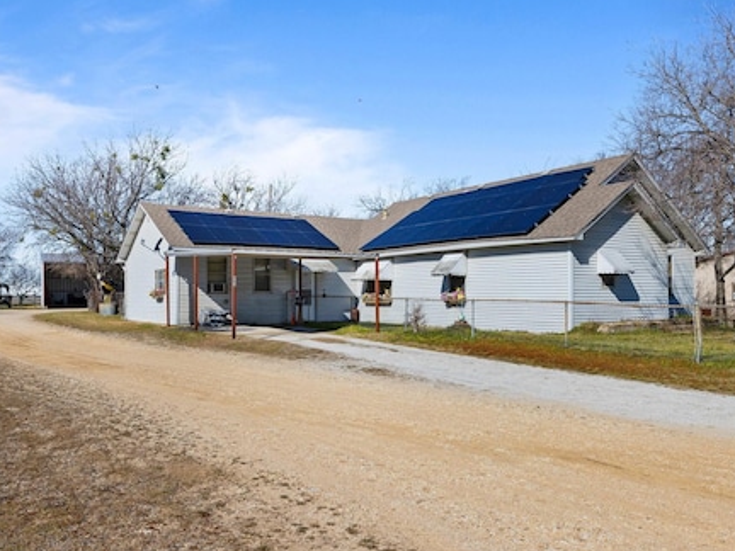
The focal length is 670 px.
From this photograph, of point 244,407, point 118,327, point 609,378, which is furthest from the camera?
point 118,327

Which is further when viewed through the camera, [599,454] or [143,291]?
[143,291]

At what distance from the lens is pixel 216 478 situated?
229 inches

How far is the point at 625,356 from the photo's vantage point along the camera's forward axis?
14.9 meters

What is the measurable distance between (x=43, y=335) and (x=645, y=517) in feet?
68.3

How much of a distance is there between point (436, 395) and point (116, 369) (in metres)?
6.64

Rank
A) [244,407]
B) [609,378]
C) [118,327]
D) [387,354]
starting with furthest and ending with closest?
[118,327]
[387,354]
[609,378]
[244,407]

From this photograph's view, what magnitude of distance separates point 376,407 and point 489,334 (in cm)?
1123

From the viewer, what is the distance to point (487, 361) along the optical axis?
14849 mm

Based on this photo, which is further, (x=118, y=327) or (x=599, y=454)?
(x=118, y=327)

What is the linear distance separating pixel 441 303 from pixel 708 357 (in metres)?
11.1

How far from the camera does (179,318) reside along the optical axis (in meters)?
24.9

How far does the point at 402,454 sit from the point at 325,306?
2160cm

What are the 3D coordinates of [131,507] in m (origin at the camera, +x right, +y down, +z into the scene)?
(-1.79, 1.77, 5.05)

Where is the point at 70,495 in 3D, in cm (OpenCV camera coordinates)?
(-237, 177, 534)

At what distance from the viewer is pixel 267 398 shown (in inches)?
389

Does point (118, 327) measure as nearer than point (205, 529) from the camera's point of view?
No

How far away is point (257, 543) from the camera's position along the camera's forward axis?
435 cm

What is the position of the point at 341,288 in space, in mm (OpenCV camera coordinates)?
(-1105, 565, 28434)

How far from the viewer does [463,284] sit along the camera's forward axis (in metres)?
23.9

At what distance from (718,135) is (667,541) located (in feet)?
61.6

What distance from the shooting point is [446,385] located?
37.4 feet

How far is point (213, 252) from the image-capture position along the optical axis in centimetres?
2294
